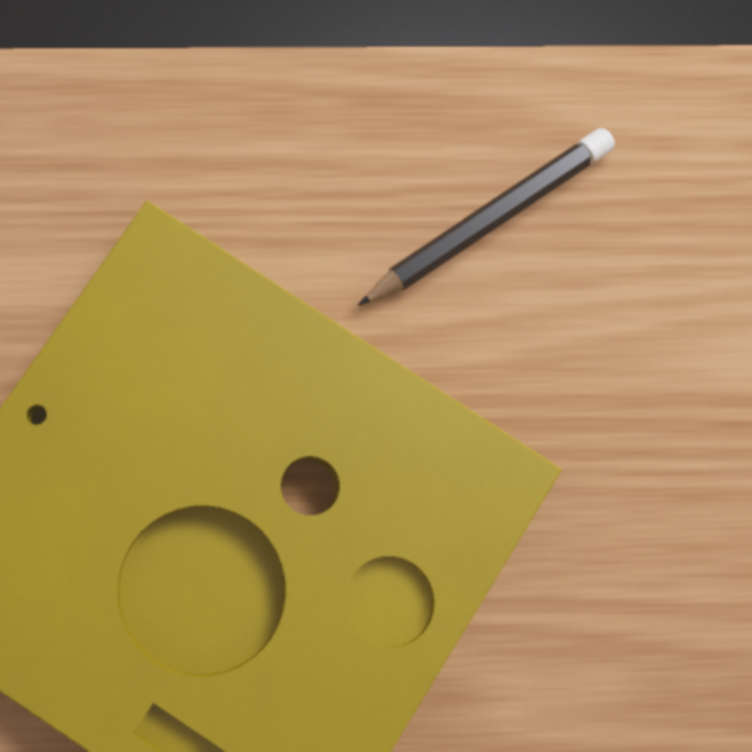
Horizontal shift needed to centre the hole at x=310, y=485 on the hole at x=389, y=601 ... 42 millimetres
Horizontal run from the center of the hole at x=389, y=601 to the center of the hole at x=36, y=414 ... 120 millimetres
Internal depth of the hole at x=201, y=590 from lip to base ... 8 millimetres
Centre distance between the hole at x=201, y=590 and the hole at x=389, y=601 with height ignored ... 56 millimetres
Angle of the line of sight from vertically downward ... 12°
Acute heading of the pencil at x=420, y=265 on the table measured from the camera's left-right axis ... 35°
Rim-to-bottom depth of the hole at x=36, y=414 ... 9 millimetres
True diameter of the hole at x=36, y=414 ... 6 millimetres
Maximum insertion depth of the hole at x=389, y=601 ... 4 millimetres
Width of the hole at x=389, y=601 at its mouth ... 27 millimetres
